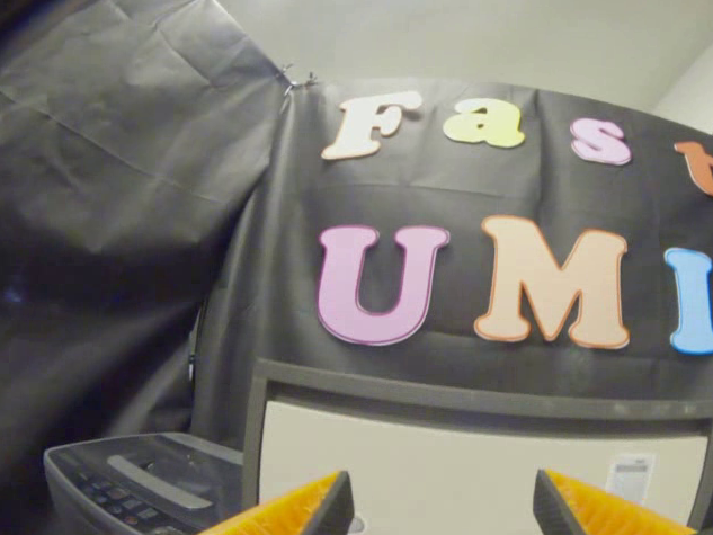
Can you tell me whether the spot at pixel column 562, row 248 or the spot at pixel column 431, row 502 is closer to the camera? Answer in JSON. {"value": "spot at pixel column 431, row 502"}
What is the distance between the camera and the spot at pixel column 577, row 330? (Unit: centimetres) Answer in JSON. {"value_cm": 62.2}
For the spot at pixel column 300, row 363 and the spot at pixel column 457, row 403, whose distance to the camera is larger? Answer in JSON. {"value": "spot at pixel column 300, row 363"}
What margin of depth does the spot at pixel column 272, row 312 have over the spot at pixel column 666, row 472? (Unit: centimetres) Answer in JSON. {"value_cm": 72.0}
